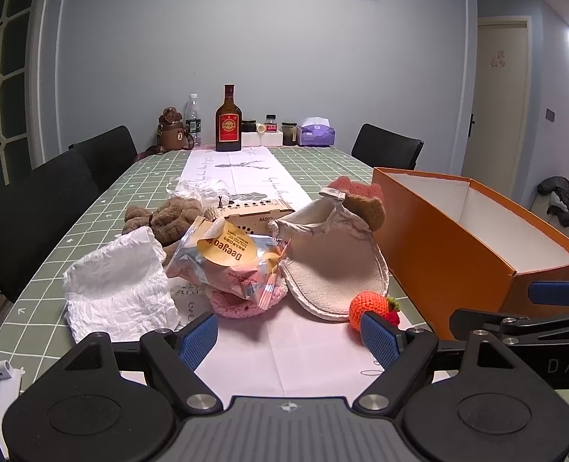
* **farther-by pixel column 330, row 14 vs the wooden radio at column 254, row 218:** 26.5 in
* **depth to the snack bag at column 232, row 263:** 10.7 in
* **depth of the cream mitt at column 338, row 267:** 13.3 in
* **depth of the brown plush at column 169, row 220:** 14.8 in
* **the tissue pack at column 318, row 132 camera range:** 46.1 in
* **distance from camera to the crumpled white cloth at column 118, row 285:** 10.6 in
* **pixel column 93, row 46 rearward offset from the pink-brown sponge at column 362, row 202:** 21.1 in
